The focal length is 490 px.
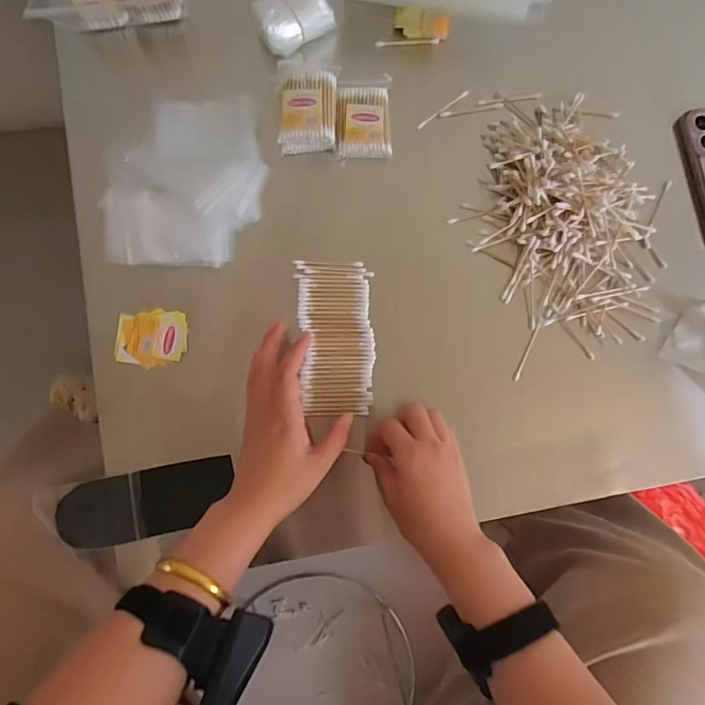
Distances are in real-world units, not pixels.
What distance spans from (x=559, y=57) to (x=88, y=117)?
686 mm

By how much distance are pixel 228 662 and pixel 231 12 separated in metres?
0.620

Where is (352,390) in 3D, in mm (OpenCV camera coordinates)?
(0, 38, 486)

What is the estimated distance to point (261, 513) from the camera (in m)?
0.399

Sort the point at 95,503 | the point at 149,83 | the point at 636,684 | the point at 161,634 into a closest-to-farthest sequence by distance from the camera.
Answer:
the point at 161,634 < the point at 636,684 < the point at 95,503 < the point at 149,83

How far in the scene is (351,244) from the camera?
512mm

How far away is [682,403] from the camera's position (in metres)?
0.488

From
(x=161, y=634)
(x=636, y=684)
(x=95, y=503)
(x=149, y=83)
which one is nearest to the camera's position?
(x=161, y=634)

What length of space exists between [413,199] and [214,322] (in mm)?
244

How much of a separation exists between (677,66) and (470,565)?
0.702 meters

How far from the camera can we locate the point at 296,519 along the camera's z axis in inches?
33.82

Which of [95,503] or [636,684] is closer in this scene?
[636,684]

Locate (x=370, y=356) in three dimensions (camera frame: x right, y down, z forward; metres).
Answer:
(0.018, 0.004, 0.488)

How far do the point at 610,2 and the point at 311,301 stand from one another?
25.45 inches

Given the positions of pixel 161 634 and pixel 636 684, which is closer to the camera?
pixel 161 634

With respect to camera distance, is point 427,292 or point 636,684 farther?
point 427,292

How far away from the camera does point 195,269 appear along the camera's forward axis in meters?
0.490

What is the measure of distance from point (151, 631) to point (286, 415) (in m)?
0.179

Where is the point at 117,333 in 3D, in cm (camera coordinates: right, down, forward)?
(-23.4, -1.9, 48.4)

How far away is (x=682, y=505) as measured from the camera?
0.776m

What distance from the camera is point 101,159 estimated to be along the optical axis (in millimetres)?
494

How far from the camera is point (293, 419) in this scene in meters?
0.422

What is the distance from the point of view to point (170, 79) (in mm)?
531
